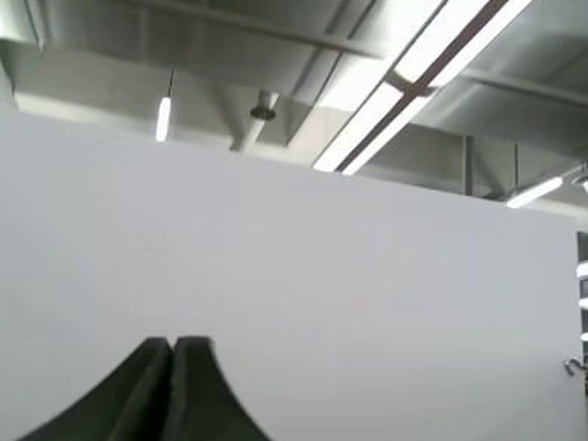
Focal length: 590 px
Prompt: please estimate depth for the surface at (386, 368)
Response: The picture puts the surface at (386, 368) at a depth of 43.9 centimetres.

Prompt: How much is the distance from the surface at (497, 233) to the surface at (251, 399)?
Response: The distance from the surface at (497, 233) to the surface at (251, 399) is 23.8 centimetres.

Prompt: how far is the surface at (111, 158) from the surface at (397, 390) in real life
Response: The Euclidean distance from the surface at (397, 390) to the surface at (111, 158) measures 26.5 centimetres.

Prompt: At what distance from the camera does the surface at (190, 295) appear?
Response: The depth at the surface at (190, 295) is 40.7 centimetres.

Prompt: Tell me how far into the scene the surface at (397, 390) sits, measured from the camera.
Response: The surface at (397, 390) lies at roughly 43.8 centimetres from the camera.

